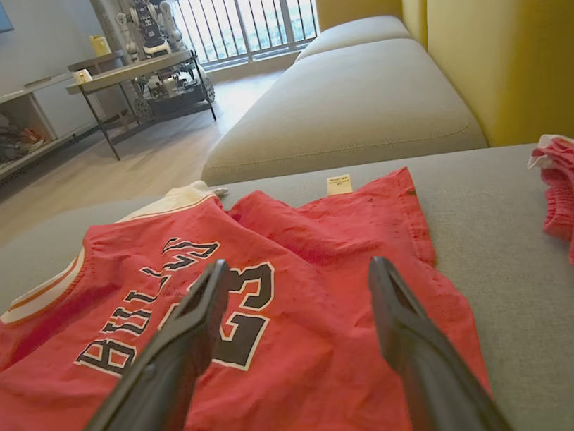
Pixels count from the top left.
Answer this for the image: the point at (171, 34) closer to the camera than the point at (307, 315)? Write 1 for yes and 0 for no.

0

What's the depth of the point at (371, 84) in this frame (metres)?

approx. 0.88 meters

Taking depth into account, what's the distance between the point at (307, 315) and the point at (97, 108) (metres)?

approx. 3.05 meters

